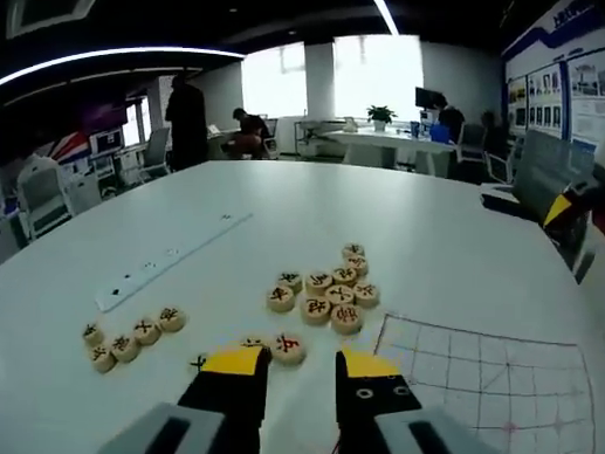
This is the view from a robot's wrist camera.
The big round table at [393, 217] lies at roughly 15.7in from the camera.
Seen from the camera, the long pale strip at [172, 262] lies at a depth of 11.7in.
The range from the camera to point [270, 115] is 194.8in.
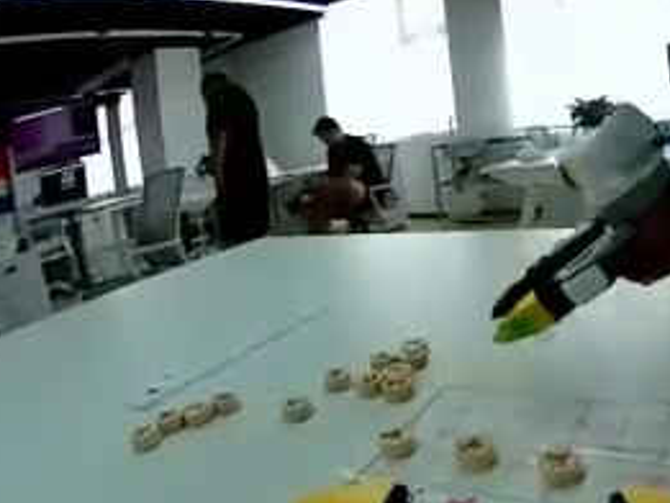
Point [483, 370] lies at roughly 17.8in from the camera.
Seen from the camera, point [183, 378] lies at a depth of 22.2in.
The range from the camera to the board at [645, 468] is 10.5in.
